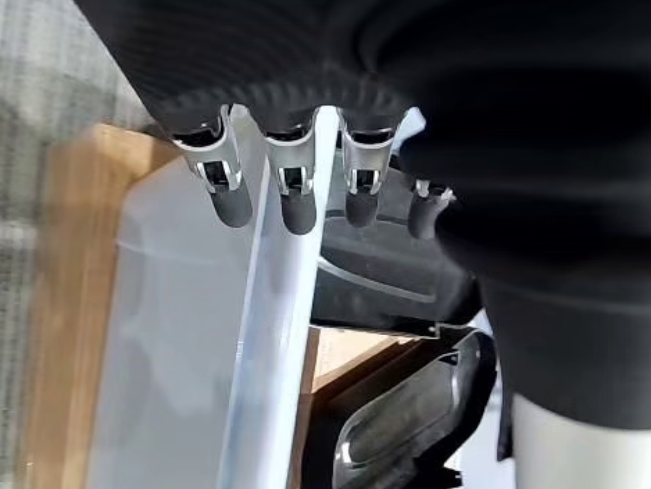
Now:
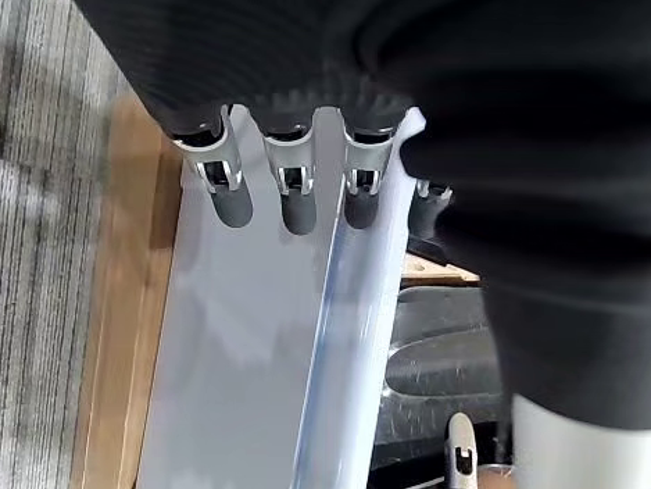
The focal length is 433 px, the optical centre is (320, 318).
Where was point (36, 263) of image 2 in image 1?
out of view
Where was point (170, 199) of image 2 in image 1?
[105, 254]
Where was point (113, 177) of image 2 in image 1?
[47, 226]
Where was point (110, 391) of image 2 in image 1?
[49, 444]
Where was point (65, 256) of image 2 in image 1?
out of view
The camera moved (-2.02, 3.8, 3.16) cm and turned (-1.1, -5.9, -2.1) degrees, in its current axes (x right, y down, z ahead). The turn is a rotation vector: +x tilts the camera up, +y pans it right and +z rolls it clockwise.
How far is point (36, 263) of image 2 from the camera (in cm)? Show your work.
In image 1: out of view, so can't triangulate
Estimated depth ≈ 54.5 cm
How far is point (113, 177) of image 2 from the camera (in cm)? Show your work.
In image 1: (47, 226)
Lens distortion: small
Without the rotation = (47, 226) rotated by (1.1, 5.9, 2.1) degrees = (108, 214)
Shift in y = 214 - 177 = 37 px
Pixels from centre = 214 - 318 = -104 px
Depth = (focal length * move down - pixels from centre * move ahead) / shift = (433 * 3.8 - (-104) * 3.16) / 37 = (1645.4 - (-328.64)) / 37 = 1974.04 / 37 = 53.4 cm
